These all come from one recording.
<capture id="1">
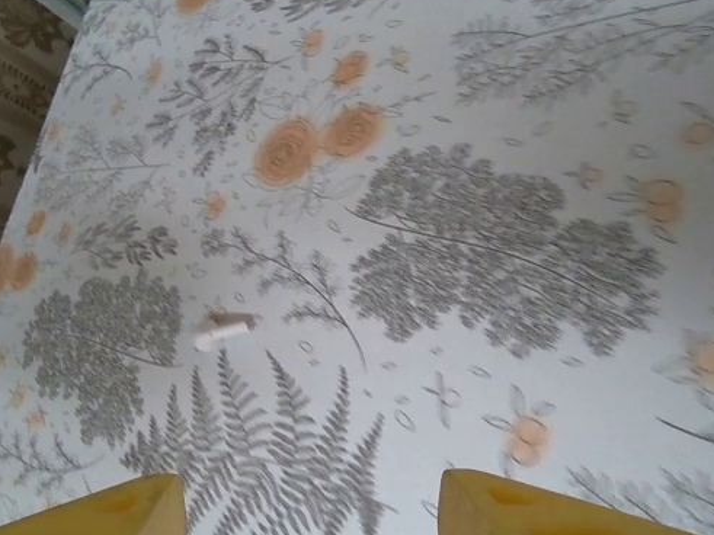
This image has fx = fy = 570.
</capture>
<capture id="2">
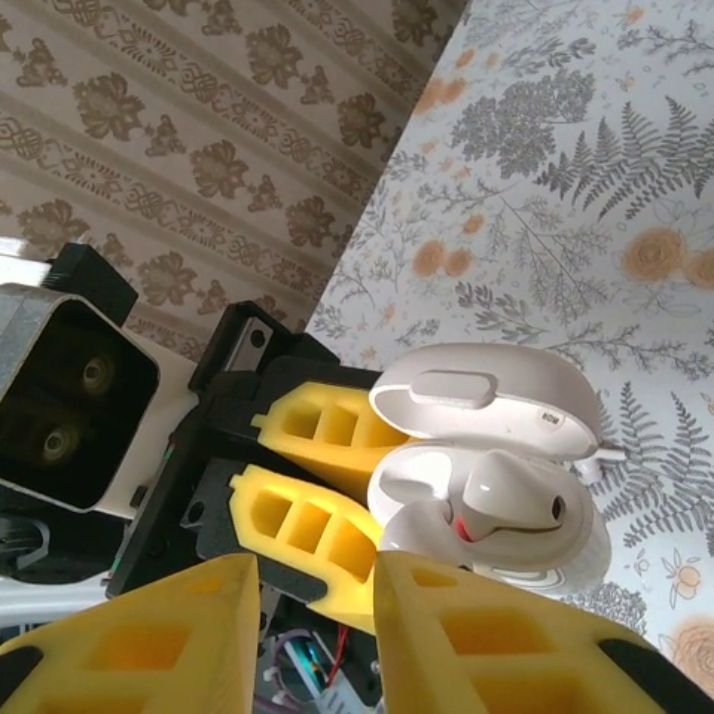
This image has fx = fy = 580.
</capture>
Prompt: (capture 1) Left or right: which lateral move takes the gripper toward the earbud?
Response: Left

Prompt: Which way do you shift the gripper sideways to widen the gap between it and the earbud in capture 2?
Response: Left

